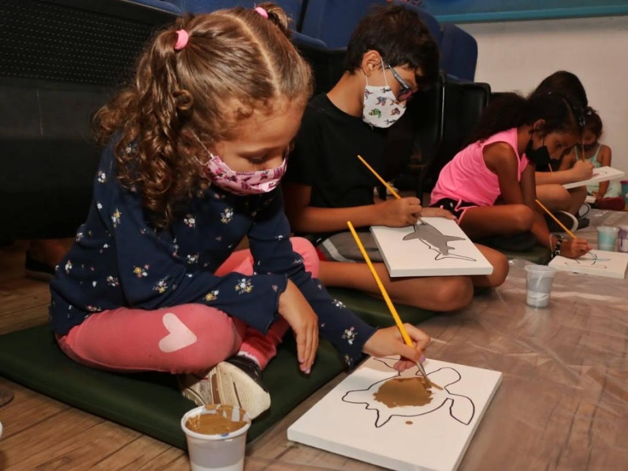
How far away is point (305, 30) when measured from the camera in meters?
2.32

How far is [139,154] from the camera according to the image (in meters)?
0.85

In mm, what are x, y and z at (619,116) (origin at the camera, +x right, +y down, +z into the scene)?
(1943, -754, 3897)

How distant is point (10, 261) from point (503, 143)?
1.63 metres

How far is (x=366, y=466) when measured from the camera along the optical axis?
2.70 feet

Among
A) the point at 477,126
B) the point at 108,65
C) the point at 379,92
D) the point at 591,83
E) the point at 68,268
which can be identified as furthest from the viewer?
the point at 591,83

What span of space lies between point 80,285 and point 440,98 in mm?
1848

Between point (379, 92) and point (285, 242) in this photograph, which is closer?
point (285, 242)

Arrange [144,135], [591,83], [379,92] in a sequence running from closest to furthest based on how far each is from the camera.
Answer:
[144,135]
[379,92]
[591,83]

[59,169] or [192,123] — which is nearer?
[192,123]

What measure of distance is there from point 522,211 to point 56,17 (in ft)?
4.72

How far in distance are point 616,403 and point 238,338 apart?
63 cm

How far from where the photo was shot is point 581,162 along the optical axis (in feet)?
8.91

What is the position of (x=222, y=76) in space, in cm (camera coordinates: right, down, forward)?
(-12, -21, 83)

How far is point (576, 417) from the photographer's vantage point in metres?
0.96

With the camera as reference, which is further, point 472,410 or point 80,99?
point 80,99

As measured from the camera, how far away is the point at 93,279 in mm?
1007

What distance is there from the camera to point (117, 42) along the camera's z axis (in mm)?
1219

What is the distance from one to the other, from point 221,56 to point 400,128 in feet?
5.60

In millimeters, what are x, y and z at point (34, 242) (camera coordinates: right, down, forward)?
(-775, 20, 1728)

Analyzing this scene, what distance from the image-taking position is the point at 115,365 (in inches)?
39.4

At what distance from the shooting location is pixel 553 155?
220 cm

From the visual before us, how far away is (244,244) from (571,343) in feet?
4.25
